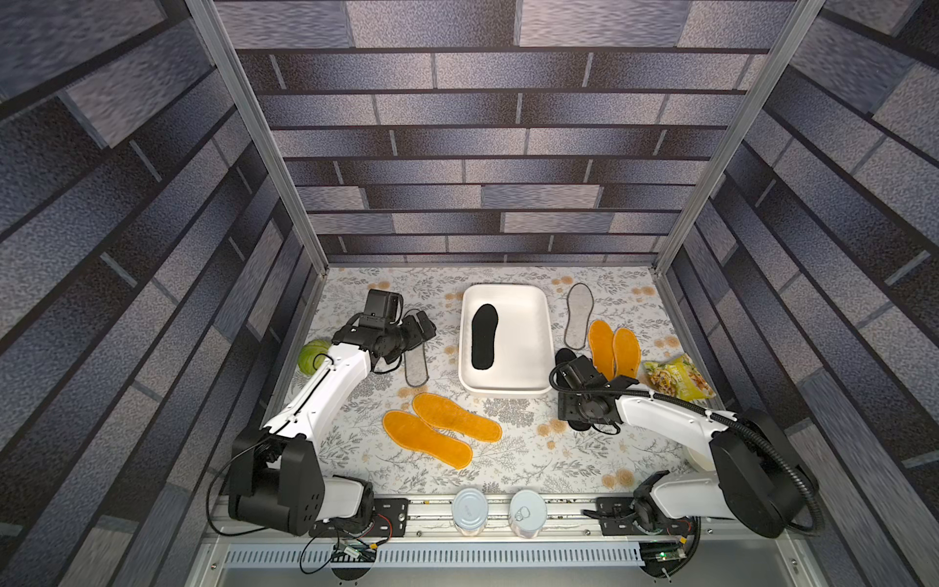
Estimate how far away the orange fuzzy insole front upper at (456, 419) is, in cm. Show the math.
Edges: (413, 402), (500, 436)
Physical span ≈ 23.8 cm
Span in the image = √((500 − 413)² + (436 − 402)²) = 93 px
Focal length ≈ 350 px
Distance = focal length × physical span ÷ span in the image = 350 × 23.8 ÷ 93 = 89.6 cm
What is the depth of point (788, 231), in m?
0.760
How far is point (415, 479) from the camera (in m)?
0.808
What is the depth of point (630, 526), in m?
0.742
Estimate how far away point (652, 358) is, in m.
1.009
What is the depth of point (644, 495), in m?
0.666
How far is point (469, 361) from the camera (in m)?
0.995
